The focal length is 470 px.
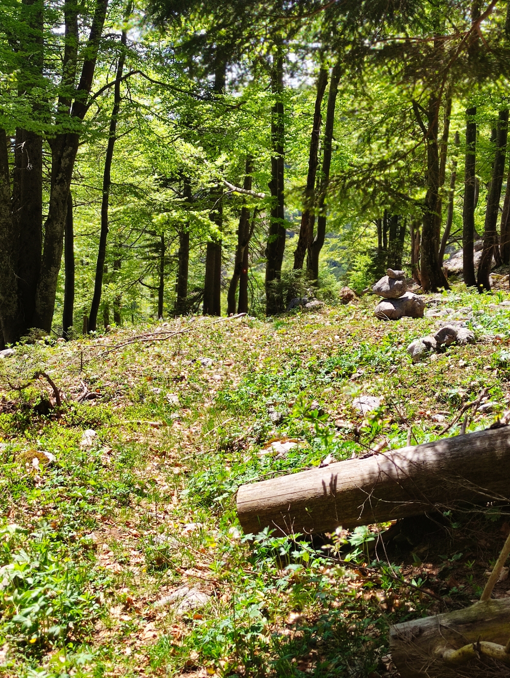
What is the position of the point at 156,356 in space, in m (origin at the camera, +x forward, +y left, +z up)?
(10.00, 2.10, -0.37)

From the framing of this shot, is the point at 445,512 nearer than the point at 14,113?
Yes

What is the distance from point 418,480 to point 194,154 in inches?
523

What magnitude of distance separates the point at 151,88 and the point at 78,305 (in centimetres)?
1520

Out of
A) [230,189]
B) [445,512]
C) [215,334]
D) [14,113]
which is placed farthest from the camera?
[230,189]

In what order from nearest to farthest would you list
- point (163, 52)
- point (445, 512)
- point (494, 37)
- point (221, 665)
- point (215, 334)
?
point (221, 665) < point (445, 512) < point (494, 37) < point (215, 334) < point (163, 52)

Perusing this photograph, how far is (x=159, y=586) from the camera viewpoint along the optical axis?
3.86 m

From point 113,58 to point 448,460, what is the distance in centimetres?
1323

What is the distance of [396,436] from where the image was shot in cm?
494

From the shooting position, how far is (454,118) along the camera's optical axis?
1303 centimetres

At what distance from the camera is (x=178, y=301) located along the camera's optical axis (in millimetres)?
19984

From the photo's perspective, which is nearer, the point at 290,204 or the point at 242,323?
the point at 290,204

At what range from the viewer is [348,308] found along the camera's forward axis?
41.2 ft

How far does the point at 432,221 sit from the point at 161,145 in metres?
11.0

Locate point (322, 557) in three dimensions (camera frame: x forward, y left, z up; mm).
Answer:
(3795, -544, -1774)

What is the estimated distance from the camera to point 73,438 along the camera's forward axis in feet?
20.3

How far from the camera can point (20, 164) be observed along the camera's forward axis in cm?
1242

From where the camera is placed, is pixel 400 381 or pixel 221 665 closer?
pixel 221 665

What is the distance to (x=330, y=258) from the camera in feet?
108

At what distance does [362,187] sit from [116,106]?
1158 centimetres

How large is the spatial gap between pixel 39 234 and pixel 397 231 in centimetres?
2007

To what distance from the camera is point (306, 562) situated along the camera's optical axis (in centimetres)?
374

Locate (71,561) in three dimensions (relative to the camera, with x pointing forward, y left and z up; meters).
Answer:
(3.88, 1.53, -1.85)
